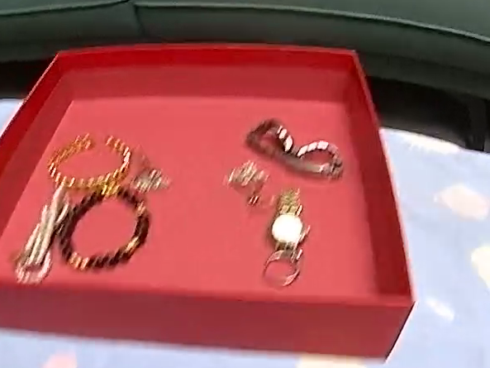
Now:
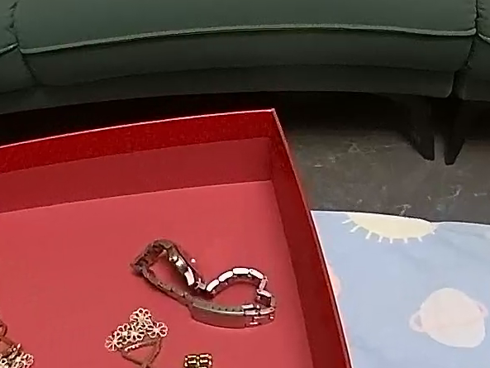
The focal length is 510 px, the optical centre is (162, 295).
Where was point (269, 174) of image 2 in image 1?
[346, 98]
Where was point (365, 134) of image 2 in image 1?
[425, 126]
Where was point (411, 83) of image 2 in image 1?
[469, 83]
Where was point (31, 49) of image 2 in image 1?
[144, 2]
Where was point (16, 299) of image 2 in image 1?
[156, 149]
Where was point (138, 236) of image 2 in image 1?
[248, 120]
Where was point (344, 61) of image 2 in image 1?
[412, 54]
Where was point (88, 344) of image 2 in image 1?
[211, 178]
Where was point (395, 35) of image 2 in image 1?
[459, 38]
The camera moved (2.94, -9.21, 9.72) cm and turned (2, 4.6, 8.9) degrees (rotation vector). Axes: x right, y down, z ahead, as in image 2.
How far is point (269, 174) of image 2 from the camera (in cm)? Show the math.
Match in image 1: (346, 98)
Lens distortion: too large to triangulate
Depth by eye: about 28.7 cm
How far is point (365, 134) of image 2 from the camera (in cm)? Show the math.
Match in image 1: (425, 126)
Lens distortion: too large to triangulate
Depth by eye: about 90.9 cm
